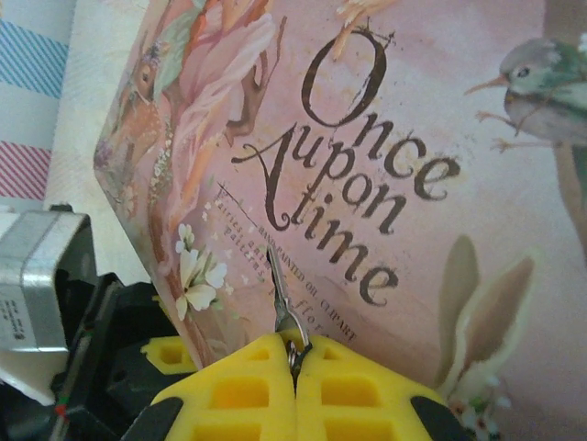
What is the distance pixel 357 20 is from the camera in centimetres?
9.5

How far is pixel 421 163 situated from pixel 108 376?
0.149m

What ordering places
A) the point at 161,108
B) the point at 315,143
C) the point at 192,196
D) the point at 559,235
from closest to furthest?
the point at 559,235, the point at 315,143, the point at 192,196, the point at 161,108

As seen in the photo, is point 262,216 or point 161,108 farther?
point 161,108

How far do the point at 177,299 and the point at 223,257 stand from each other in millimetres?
35

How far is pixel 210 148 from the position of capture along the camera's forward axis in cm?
13.5

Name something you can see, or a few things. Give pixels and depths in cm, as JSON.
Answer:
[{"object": "key", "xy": [277, 288], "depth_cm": 9.4}]

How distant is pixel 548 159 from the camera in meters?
0.065

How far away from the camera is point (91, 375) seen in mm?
146

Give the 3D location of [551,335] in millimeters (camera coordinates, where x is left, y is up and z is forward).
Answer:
(-46, -20, 63)

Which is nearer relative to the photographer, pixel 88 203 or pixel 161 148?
pixel 161 148

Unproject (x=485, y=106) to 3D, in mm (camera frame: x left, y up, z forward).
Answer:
(-40, 24, 73)

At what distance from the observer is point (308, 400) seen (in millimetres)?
63

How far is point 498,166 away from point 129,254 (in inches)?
13.85

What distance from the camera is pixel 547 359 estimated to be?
0.207 ft

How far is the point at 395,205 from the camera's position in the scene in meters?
0.083

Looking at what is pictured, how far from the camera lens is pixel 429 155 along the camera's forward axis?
8.0 cm

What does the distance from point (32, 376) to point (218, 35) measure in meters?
0.156
